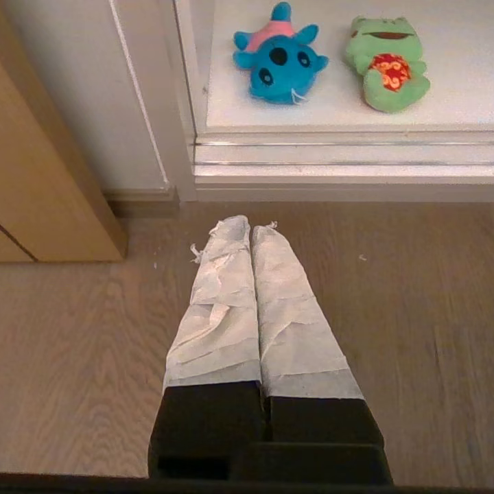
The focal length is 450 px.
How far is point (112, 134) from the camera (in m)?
0.671
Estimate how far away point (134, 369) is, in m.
0.746
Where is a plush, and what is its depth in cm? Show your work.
Position in the image: (384, 49)
Edge pixels: (358, 73), (420, 44)
Span in pixels = sqrt((420 - 358)^2 + (73 - 44)^2) = 68 px
Real span ≈ 11.7 cm
Depth = focal length * real span / span in pixels = 450 * 11.7 / 68 = 77.4 cm
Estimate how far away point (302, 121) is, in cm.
82.2
